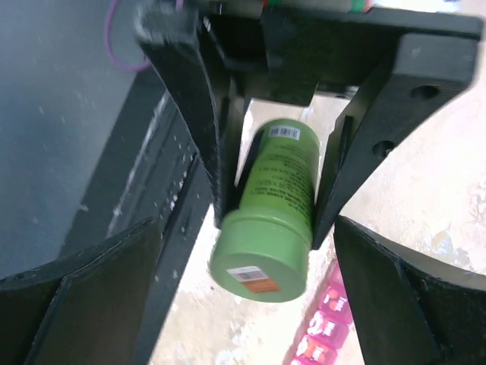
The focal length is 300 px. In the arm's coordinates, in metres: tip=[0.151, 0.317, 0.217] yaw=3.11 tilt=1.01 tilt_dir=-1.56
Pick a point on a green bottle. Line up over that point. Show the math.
Green bottle: pixel (259, 262)
Spot straight below the gripper: (246, 223)
Error right in the picture ~ 0.007 m
Error up in the picture ~ -0.018 m
Picture right, in the arm's axes = (cos(yaw), sin(yaw)) = (cos(3.11), sin(3.11)) = (-1.000, 0.032)
Picture up, in the arm's axes = (-sin(yaw), cos(yaw)) = (-0.032, -1.000)
Move = error right * picture right + error up * picture up = 0.007 * (-1.000, 0.032) + (-0.018) * (-0.032, -1.000) = (-0.006, 0.018) m
New position = tip + move = (0.151, 0.317) + (-0.006, 0.018) = (0.145, 0.335) m
Distance to move = sqrt((-0.006)**2 + 0.018**2) = 0.019 m
Lined up to begin with (within 0.02 m)? 0.019 < 0.02, so yes
